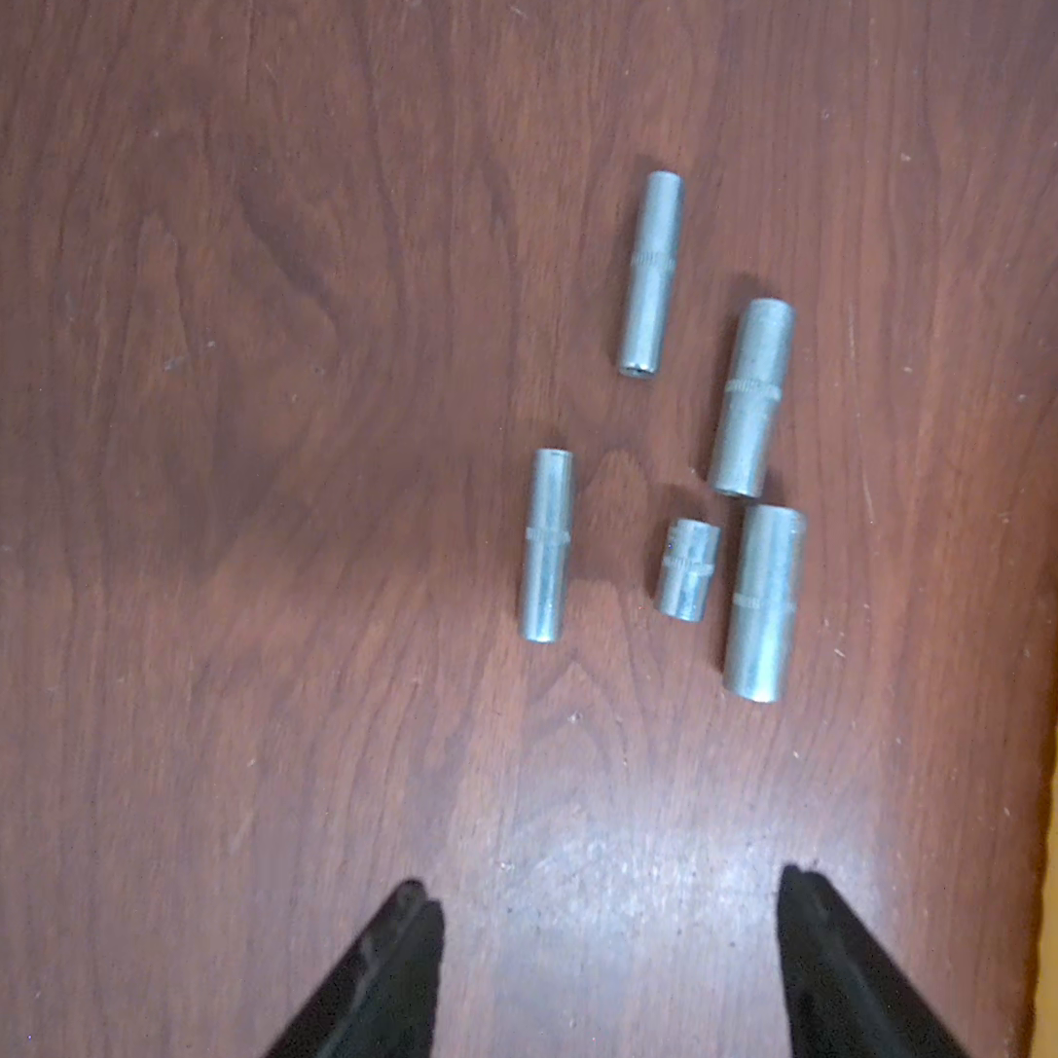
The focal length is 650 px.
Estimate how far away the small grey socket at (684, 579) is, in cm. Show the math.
Actual size: about 2.5 cm
Opposite edges: (677, 618), (697, 521)
Size in pixels = sqrt((697 - 677)^2 + (618 - 521)^2) = 99 px
Distance from the camera = focal length * actual size / size in pixels = 650 * 2.5 / 99 = 16.4 cm
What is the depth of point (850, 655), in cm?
19.1
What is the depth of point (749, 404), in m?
0.172
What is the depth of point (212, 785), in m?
0.168
